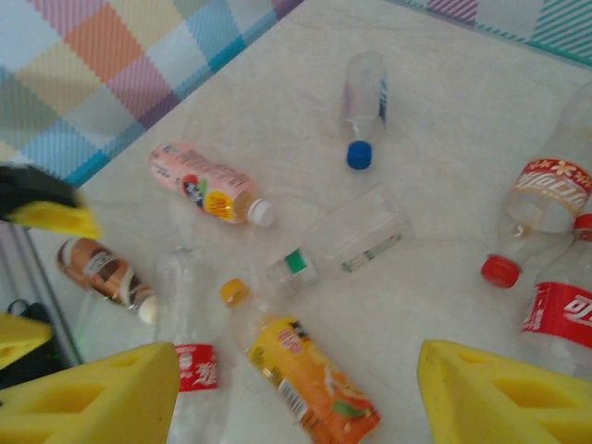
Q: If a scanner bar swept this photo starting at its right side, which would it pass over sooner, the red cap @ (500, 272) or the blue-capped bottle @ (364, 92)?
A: the red cap
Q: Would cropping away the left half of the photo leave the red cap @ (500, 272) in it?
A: yes
